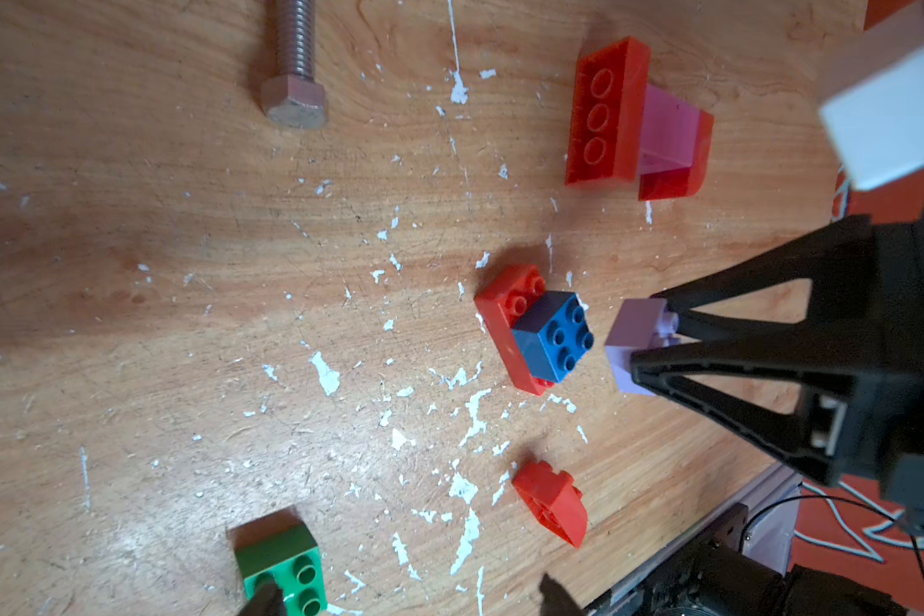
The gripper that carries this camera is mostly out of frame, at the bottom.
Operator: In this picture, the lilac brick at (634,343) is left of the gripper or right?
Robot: right
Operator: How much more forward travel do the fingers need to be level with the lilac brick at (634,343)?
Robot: about 12.1 centimeters
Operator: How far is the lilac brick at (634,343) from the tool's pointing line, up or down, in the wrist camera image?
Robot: up 0.5 centimeters
